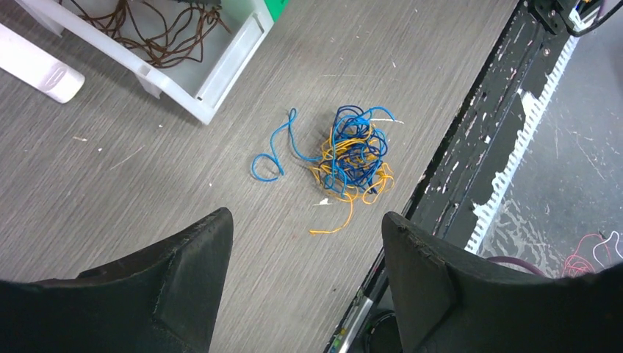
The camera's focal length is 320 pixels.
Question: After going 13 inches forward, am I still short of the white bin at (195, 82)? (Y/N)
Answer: N

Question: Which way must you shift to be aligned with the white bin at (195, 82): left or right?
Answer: left

